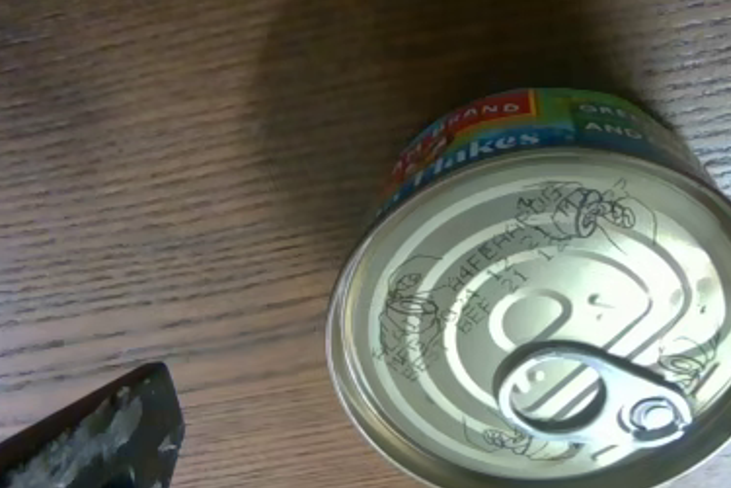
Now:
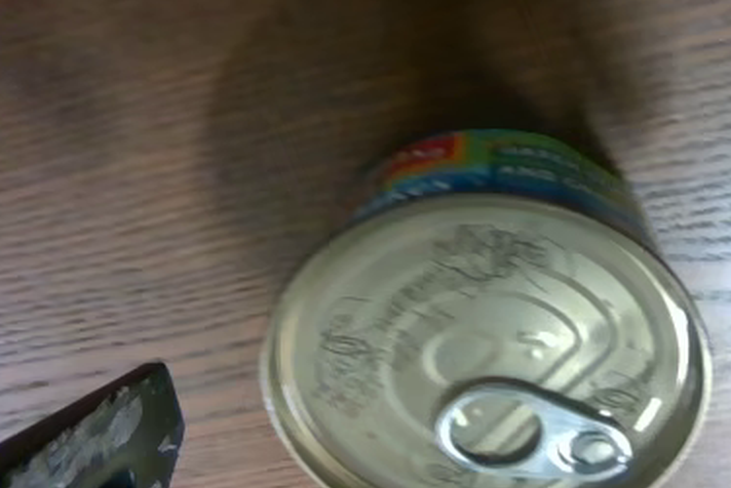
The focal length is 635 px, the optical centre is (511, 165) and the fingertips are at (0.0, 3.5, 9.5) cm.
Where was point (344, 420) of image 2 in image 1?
[402, 383]
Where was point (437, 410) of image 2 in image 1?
[500, 374]
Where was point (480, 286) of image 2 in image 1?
[559, 246]
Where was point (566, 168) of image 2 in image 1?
[645, 128]
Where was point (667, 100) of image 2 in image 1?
out of view
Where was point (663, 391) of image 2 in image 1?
out of view
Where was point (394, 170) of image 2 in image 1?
[467, 125]
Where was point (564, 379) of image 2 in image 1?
[631, 344]
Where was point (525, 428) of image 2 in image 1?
[587, 393]
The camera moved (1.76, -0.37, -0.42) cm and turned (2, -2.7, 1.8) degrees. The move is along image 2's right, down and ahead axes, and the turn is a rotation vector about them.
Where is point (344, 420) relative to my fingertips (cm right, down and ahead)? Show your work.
In image 1: (402, 383)
Lens distortion: small
Corrected for the turn = (402, 383) rotated by (-2, 2.7, -1.8) degrees = (439, 409)
Parallax in x = 439 - 344 = 95 px
Pixels from centre = 439 - 511 = -72 px
Depth = (focal length * move right - pixels from centre * move ahead) / parallax = (635 * 1.76 - (-72) * (-0.42)) / 95 = (1117.6 - 30.24) / 95 = 1087.36 / 95 = 11.4 cm
Right of the camera = (x - centre x) * depth / focal length = (344 - 511) * 11.4 / 635 = -3.0 cm
Down from the camera = (y - centre y) * depth / focal length = (420 - 165) * 11.4 / 635 = 4.6 cm
From the fingertips = (right, down, depth) - fingertips = (-3.0, 4.6, 11.4) - (0.0, 3.5, 9.5) = (-3.0, 1.1, 1.9) cm
Is that point where the fingertips would close? no
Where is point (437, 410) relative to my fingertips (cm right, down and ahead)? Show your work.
In image 1: (500, 374)
Lens distortion: small
Corrected for the turn = (500, 374) rotated by (-2, 2.7, -1.8) degrees = (537, 399)
Parallax in x = 537 - 437 = 100 px
Pixels from centre = 537 - 511 = 26 px
Depth = (focal length * move right - pixels from centre * move ahead) / parallax = (635 * 1.76 - 26 * (-0.42)) / 100 = (1117.6 - (-10.92)) / 100 = 1128.52 / 100 = 11.3 cm
Right of the camera = (x - centre x) * depth / focal length = (437 - 511) * 11.3 / 635 = -1.3 cm
Down from the camera = (y - centre y) * depth / focal length = (410 - 165) * 11.3 / 635 = 4.4 cm
From the fingertips = (right, down, depth) - fingertips = (-1.3, 4.4, 11.3) - (0.0, 3.5, 9.5) = (-1.3, 0.9, 1.8) cm
Is that point where the fingertips would close? maybe
